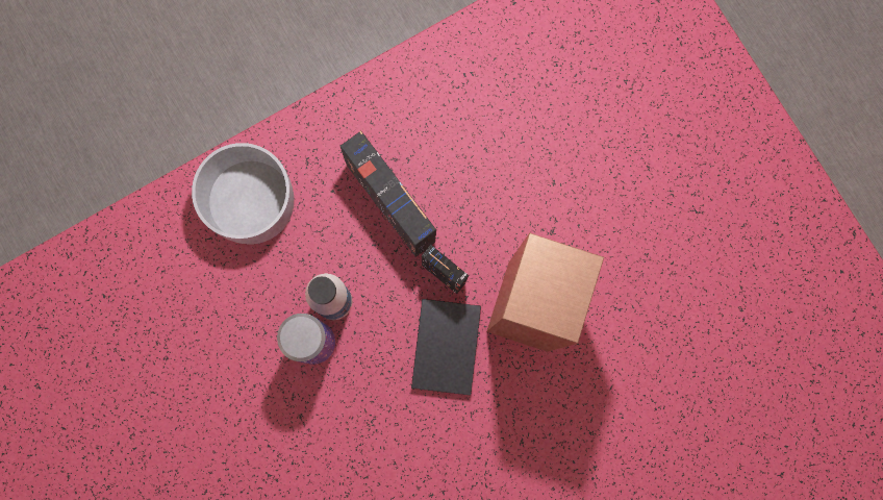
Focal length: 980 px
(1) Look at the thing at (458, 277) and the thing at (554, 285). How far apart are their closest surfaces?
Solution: 0.043m
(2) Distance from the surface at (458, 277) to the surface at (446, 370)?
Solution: 0.133m
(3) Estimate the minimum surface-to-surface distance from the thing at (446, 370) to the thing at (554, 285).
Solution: 0.011m
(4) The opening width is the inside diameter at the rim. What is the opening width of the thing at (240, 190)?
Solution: 0.107m
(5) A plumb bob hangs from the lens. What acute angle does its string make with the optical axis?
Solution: 8°
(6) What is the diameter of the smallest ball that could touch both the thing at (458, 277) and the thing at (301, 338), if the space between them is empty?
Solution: 0.136m
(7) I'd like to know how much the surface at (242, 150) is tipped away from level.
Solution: 88°
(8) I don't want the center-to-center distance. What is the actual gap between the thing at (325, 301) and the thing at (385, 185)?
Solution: 0.091m
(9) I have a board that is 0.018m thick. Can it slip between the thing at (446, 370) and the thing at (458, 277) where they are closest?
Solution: no
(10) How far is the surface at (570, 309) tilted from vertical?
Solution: 90°
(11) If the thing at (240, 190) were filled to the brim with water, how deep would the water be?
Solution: 0.067m
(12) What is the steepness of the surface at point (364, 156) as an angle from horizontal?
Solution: 0°
